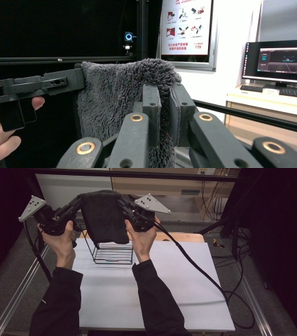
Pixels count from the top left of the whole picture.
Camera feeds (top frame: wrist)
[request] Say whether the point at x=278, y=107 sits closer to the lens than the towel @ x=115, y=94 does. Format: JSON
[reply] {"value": false}
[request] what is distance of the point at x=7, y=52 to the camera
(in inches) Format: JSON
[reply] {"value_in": 33}
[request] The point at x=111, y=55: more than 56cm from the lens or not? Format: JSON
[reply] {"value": true}
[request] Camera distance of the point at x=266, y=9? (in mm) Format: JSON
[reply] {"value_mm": 1484}
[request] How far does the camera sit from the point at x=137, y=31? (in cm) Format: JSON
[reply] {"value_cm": 142}
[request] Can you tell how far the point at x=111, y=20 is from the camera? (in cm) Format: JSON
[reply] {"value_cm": 126}
